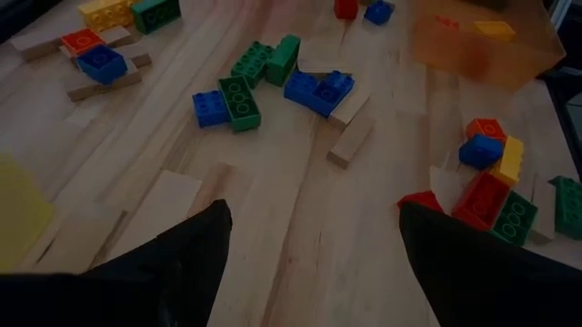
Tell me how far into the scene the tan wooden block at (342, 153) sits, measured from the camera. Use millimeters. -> 316 mm
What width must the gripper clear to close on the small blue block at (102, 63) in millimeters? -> 39 mm
